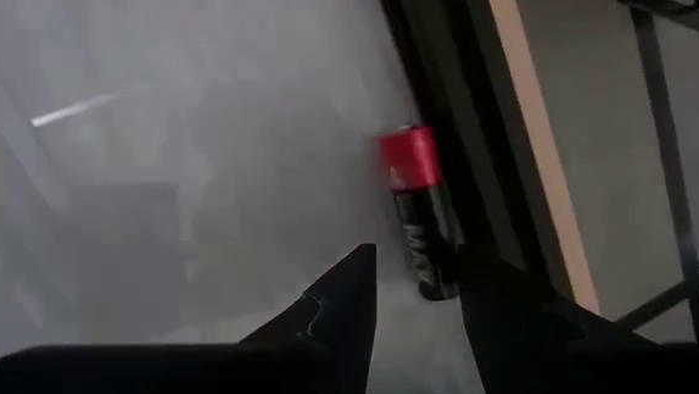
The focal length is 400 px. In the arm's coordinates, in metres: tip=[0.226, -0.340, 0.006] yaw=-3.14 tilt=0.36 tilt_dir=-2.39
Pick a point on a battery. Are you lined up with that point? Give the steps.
Battery: pixel (418, 225)
Spot straight below the gripper: (407, 253)
Offset right in the picture: about 0.003 m
Offset up in the picture: about 0.009 m
Picture right, in the arm's axes = (cos(yaw), sin(yaw)) = (cos(-3.14), sin(-3.14)) = (-1.000, -0.002)
Picture up, in the arm's axes = (-sin(yaw), cos(yaw)) = (0.002, -1.000)
Move = offset right * picture right + offset up * picture up = 0.003 * (-1.000, -0.002) + 0.009 * (0.002, -1.000) = (-0.003, -0.009) m
Target = tip + move = (0.226, -0.340) + (-0.003, -0.009) = (0.223, -0.349) m
Length of the move = sqrt((-0.003)^2 + (-0.009)^2) = 0.009 m
Lined up (within 0.02 m)? 0.009 < 0.02, so yes
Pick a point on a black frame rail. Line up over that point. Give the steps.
Black frame rail: pixel (453, 116)
Spot straight below the gripper: (407, 253)
Offset right in the picture: about 0.012 m
Offset up in the picture: about 0.039 m
Picture right, in the arm's axes = (cos(yaw), sin(yaw)) = (cos(-3.14), sin(-3.14)) = (-1.000, -0.002)
Picture up, in the arm's axes = (-sin(yaw), cos(yaw)) = (0.002, -1.000)
Move = offset right * picture right + offset up * picture up = 0.012 * (-1.000, -0.002) + 0.039 * (0.002, -1.000) = (-0.012, -0.039) m
Target = tip + move = (0.226, -0.340) + (-0.012, -0.039) = (0.214, -0.379) m
Length of the move = sqrt((-0.012)^2 + (-0.039)^2) = 0.041 m
Lined up to begin with (within 0.02 m)? 0.041 >= 0.02, so no
